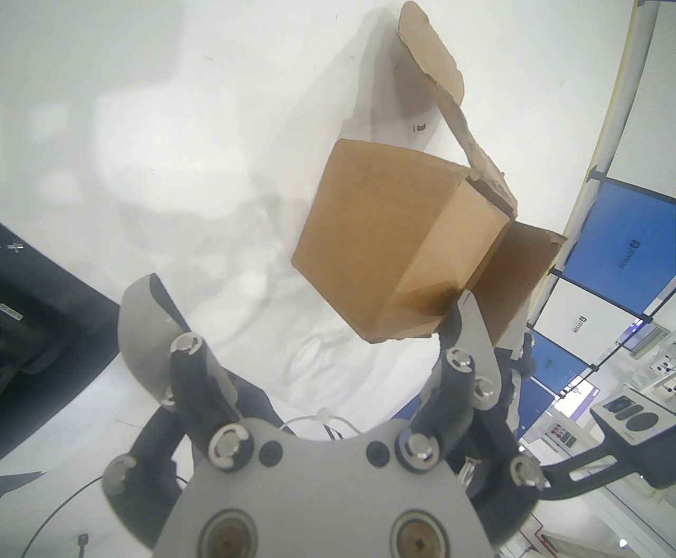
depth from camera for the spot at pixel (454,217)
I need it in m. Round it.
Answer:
0.10 m
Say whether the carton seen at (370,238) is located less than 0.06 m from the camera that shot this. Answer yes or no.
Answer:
no
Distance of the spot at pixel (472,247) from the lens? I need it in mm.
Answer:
121 mm
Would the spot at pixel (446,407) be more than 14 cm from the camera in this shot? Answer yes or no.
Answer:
no
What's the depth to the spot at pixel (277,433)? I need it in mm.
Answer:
62 mm
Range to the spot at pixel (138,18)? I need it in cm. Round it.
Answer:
8 cm
